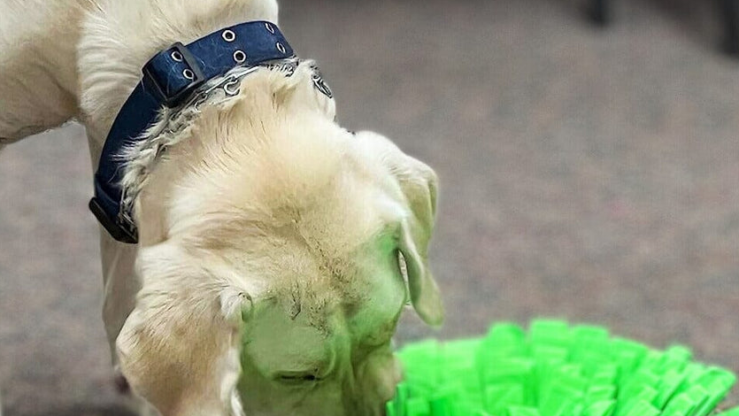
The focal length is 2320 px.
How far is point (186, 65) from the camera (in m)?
1.634
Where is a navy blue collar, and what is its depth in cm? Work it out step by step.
Position in the image: (173, 93)
Edges: (89, 210), (259, 20)
Span in pixels = sqrt((259 - 89)^2 + (210 - 20)^2) = 255 px
Actual span: about 18.1 cm
Distance from the camera = focal length * actual span / span in pixels = 2320 * 18.1 / 255 = 164.7 cm
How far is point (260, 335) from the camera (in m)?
1.627
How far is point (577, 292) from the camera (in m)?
2.271
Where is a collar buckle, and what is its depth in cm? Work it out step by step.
Position in the image: (173, 75)
Edges: (157, 96), (189, 52)
Span in pixels = sqrt((189 - 157)^2 + (96 - 52)^2) = 54 px
Actual span: about 3.9 cm
Distance from the camera = focal length * actual span / span in pixels = 2320 * 3.9 / 54 = 167.6 cm
